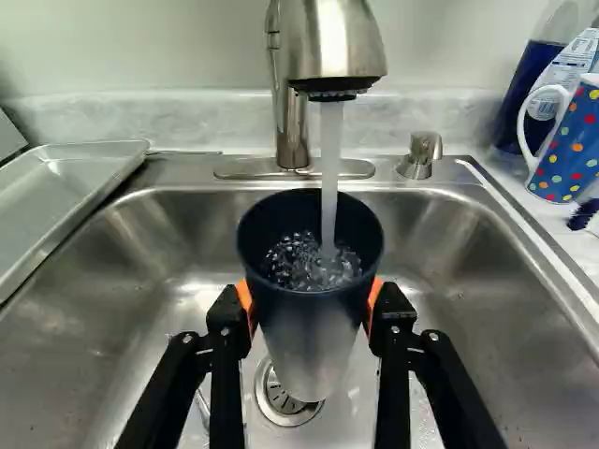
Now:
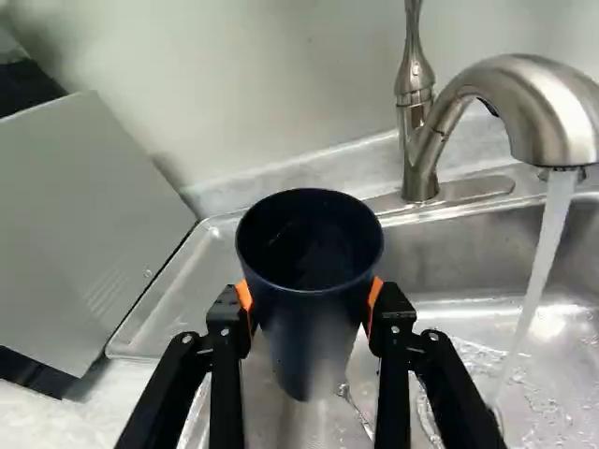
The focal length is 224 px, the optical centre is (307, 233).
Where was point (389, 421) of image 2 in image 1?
on the gripper
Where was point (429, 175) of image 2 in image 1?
[297, 144]
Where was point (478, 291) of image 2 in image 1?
hidden
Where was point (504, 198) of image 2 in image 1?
[362, 181]
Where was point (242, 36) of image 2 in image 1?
out of view
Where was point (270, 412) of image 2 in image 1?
[67, 382]
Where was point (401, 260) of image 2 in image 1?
hidden
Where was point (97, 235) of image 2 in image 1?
out of view
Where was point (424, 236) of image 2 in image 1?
hidden
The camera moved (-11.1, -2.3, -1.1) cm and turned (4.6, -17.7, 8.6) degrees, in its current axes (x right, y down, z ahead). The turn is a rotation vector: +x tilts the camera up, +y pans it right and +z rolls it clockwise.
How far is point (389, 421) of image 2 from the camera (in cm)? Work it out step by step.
Match in image 1: it moves with the camera, so can't triangulate
Estimated depth ≈ 8.3 cm
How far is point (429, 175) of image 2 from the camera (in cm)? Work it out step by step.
Match in image 1: (297, 144)
Lens distortion: small
Corrected for the turn = (297, 144) rotated by (-4.6, 17.7, -8.6) degrees = (355, 160)
Parallax in x = 355 − 429 = -74 px
Pixels from centre = 355 − 307 = 48 px
Depth = (focal length × move right − pixels from centre × move ahead) ÷ parallax = (224 × (-11.1) − 48 × (-1.1)) ÷ (-74) = (-2486.4 − (-52.8)) ÷ (-74) = -2433.6 ÷ (-74) = 32.9 cm
